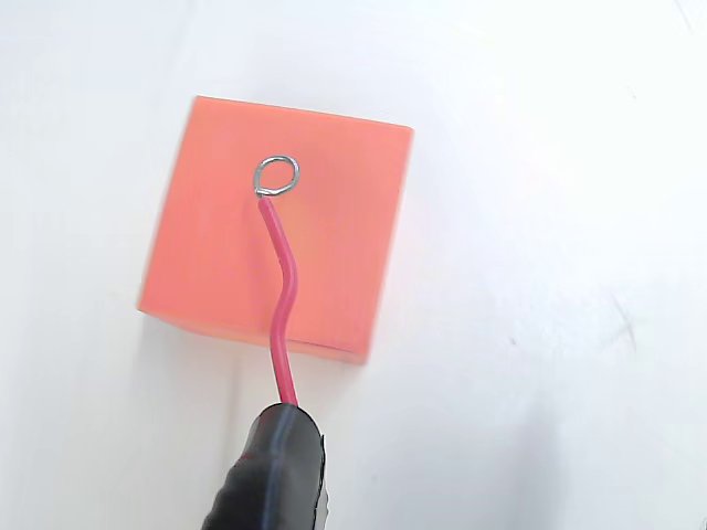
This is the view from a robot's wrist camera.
What's the distance to the point at (545, 404) from the camera position? Report lengths in millimetres.

193 mm

From where this photo was taken, how far away is the point at (676, 246)? Report lengths in millimetres.

203 mm

Distance between the orange cube at pixel (337, 232) and the point at (676, 246) please
Report lengths in millimetres.

107 mm

Need depth of the orange cube at pixel (337, 232) from the camera. Report lengths in millimetres.

153 mm

I'm trying to tell which is farther from the camera, the point at (473, 349) or the point at (243, 237).

the point at (473, 349)

What's the 3D distance the point at (545, 404) to the point at (473, 349)? Report lengths in millimetres.

24 mm

